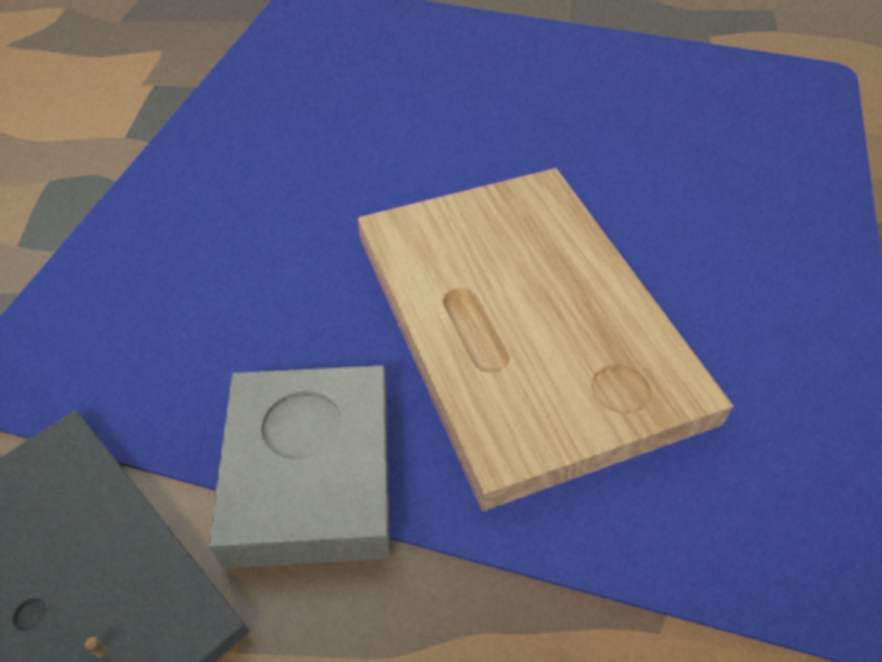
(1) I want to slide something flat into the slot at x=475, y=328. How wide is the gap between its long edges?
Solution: 18 mm
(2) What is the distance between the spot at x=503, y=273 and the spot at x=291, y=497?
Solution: 156 mm
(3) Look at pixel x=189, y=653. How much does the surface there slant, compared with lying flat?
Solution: 0°
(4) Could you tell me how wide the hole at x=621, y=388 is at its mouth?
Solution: 27 mm
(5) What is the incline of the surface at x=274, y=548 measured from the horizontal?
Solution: 89°
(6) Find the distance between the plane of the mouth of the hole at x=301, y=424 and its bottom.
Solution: 4 mm
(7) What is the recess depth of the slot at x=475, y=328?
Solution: 9 mm
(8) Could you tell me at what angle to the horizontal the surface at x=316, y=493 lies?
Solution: 0°
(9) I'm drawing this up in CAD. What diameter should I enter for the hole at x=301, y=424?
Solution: 33 mm
